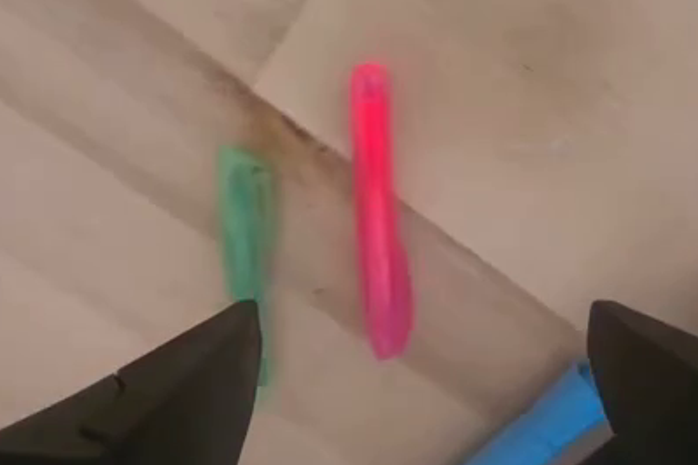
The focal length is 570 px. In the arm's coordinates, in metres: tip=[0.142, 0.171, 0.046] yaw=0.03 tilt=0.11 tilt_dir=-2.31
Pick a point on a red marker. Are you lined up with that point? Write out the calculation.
Red marker: at (378, 212)
Where the gripper would land: (426, 206)
Gap right in the image: about -0.014 m
Gap up in the image: about 0.000 m
Image right, in the arm's axes = (cos(yaw), sin(yaw)) = (cos(0.03), sin(0.03)) = (1.000, 0.030)
Image up, in the arm's axes = (-sin(yaw), cos(yaw)) = (-0.030, 1.000)
Move = gap right * image right + gap up * image up = -0.014 * (1.000, 0.030) + 0.000 * (-0.030, 1.000) = (-0.014, 0.000) m
New position = tip + move = (0.142, 0.171) + (-0.014, 0.000) = (0.128, 0.171) m
Distance to move = sqrt((-0.014)^2 + 0.000^2) = 0.014 m
Lined up (within 0.02 m)? 0.014 < 0.02, so yes
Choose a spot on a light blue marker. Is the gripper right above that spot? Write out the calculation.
Light blue marker: at (494, 453)
Where the gripper would land: (426, 206)
Gap right in the image: about 0.026 m
Gap up in the image: about -0.084 m
Image right, in the arm's axes = (cos(yaw), sin(yaw)) = (cos(0.03), sin(0.03)) = (1.000, 0.030)
Image up, in the arm's axes = (-sin(yaw), cos(yaw)) = (-0.030, 1.000)
Move = gap right * image right + gap up * image up = 0.026 * (1.000, 0.030) + (-0.084) * (-0.030, 1.000) = (0.029, -0.083) m
New position = tip + move = (0.142, 0.171) + (0.029, -0.083) = (0.171, 0.088) m
Distance to move = sqrt(0.029^2 + (-0.083)^2) = 0.088 m
Lined up (within 0.02 m)? 0.088 >= 0.02, so no
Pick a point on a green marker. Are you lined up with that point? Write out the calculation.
Green marker: at (245, 252)
Where the gripper would land: (426, 206)
Gap right in the image: about -0.053 m
Gap up in the image: about -0.014 m
Image right, in the arm's axes = (cos(yaw), sin(yaw)) = (cos(0.03), sin(0.03)) = (1.000, 0.030)
Image up, in the arm's axes = (-sin(yaw), cos(yaw)) = (-0.030, 1.000)
Move = gap right * image right + gap up * image up = -0.053 * (1.000, 0.030) + (-0.014) * (-0.030, 1.000) = (-0.053, -0.016) m
New position = tip + move = (0.142, 0.171) + (-0.053, -0.016) = (0.089, 0.155) m
Distance to move = sqrt((-0.053)^2 + (-0.016)^2) = 0.055 m
Lined up (within 0.02 m)? 0.055 >= 0.02, so no
